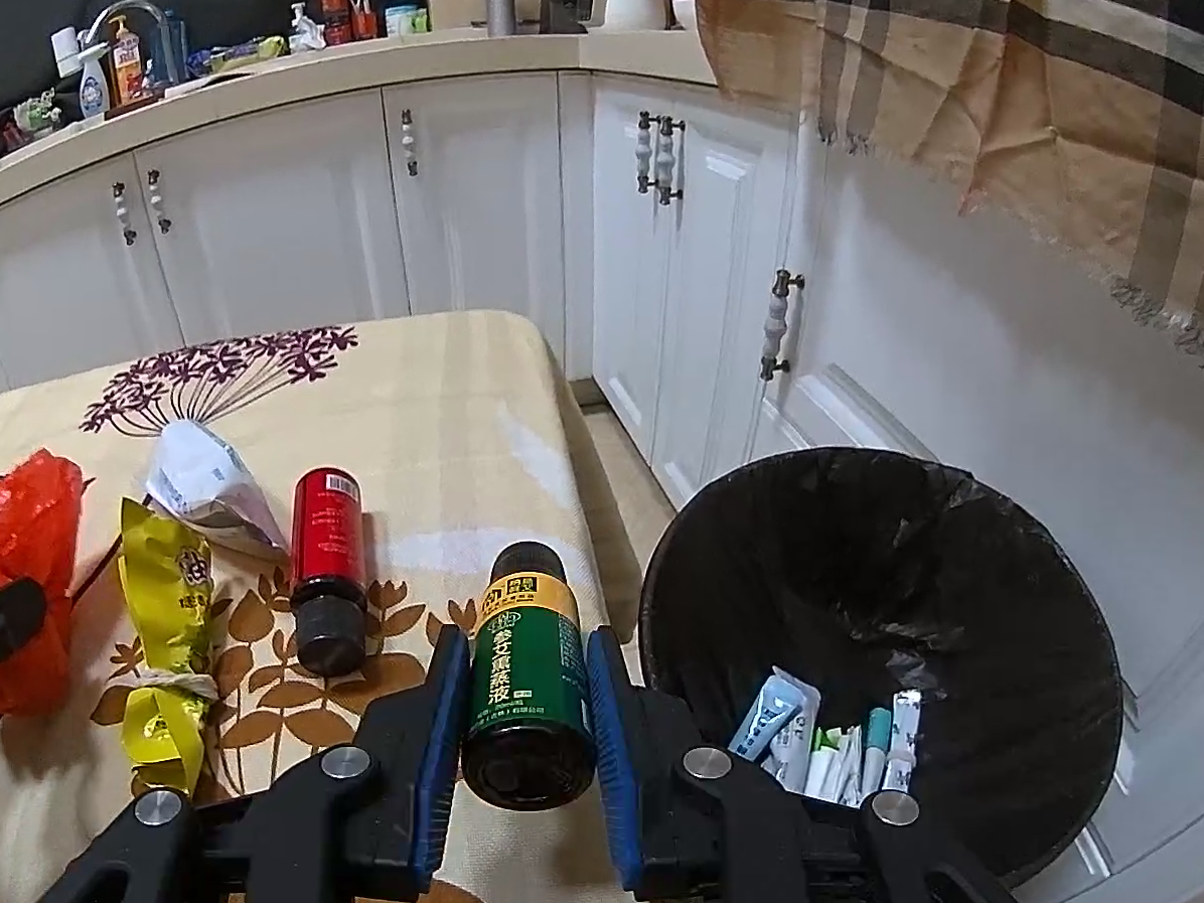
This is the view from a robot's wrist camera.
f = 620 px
Looking from the camera, where would a wedge on the green can at (530, 745) stop it from drifting sideways into the yellow wrapper at (161, 554), right or left?
1. right 2. left

2

Once the picture is rotated 180 degrees, which would have the larger top-origin y pixel value, the black cap at (328, 622) or the white packet at (200, 481)?
1. the black cap 2. the white packet

2

So that the arms' paths don't cross, which object should the left-hand arm in the image handle, the green can at (530, 745) or the white packet at (200, 481)?
1. the white packet 2. the green can

1

Where should a text box go to avoid covering the black cap at (328, 622), left or right?
1. left 2. right

2

A puck slides from the yellow wrapper at (161, 554) horizontally toward the left border of the image. Will it go over the image's central vertical line?
1. yes 2. no

2

To get rid of the white packet at (200, 481) with a single half-width crop, which side should I cut away, right or left?
1. left 2. right

1

